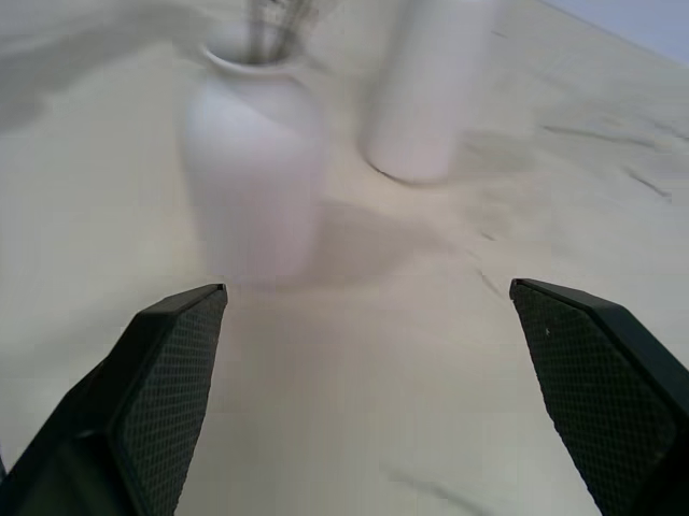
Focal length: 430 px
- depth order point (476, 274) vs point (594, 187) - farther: point (594, 187)
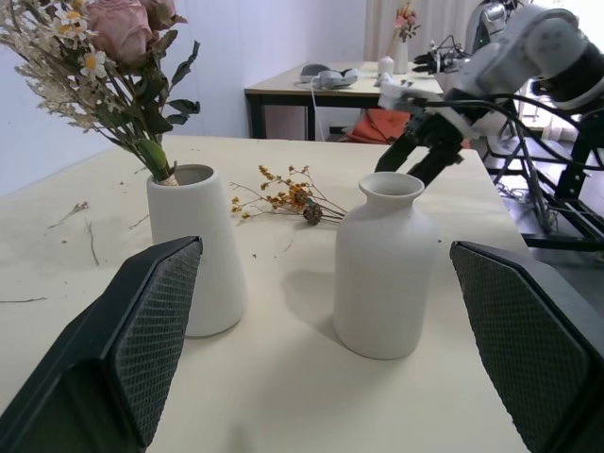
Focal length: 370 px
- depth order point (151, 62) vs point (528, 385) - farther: point (151, 62)
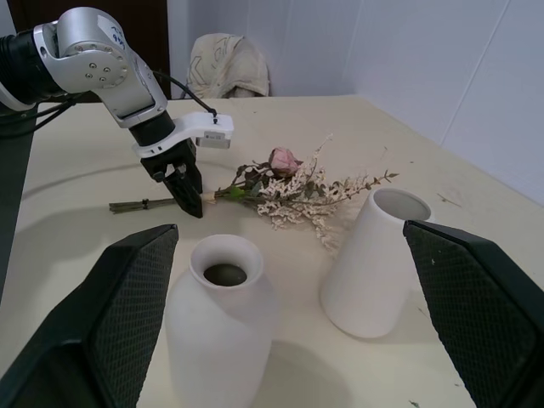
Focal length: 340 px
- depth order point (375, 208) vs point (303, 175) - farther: point (303, 175)
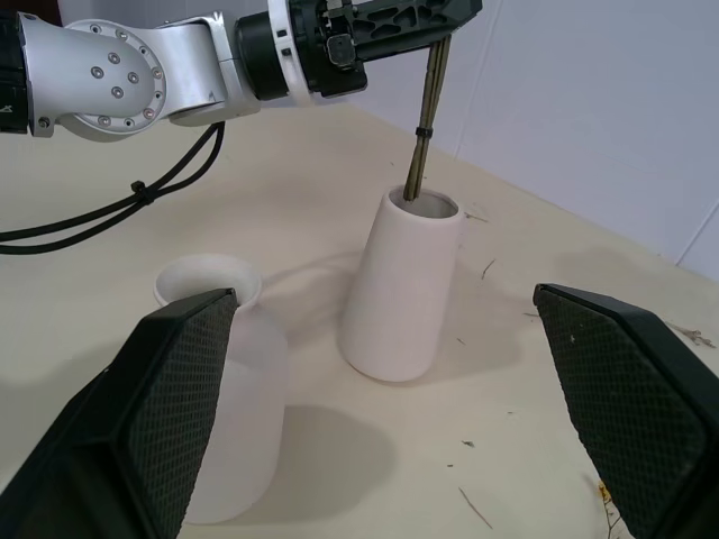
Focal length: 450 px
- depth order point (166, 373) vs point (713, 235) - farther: point (713, 235)
